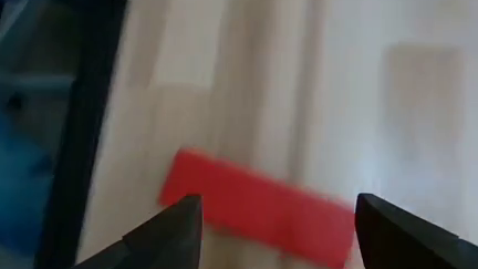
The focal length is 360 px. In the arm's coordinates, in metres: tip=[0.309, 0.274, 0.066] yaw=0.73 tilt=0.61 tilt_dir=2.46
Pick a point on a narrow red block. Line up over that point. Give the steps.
Narrow red block: pixel (274, 214)
Going straight down, the gripper lands at: (281, 219)
Error right in the image ≈ -0.004 m
Error up in the image ≈ 0.002 m
Image right, in the arm's axes = (cos(yaw), sin(yaw)) = (cos(0.73), sin(0.73)) = (0.745, 0.667)
Image up, in the arm's axes = (-sin(yaw), cos(yaw)) = (-0.667, 0.745)
Move = error right · image right + error up · image up = -0.004 · (0.745, 0.667) + 0.002 · (-0.667, 0.745) = (-0.004, -0.001) m
Goal = tip + move = (0.309, 0.274) + (-0.004, -0.001) = (0.305, 0.273) m
Distance to move = √((-0.004)² + (-0.001)²) = 0.004 m
Lined up to begin with (within 0.02 m)? 0.004 < 0.02, so yes
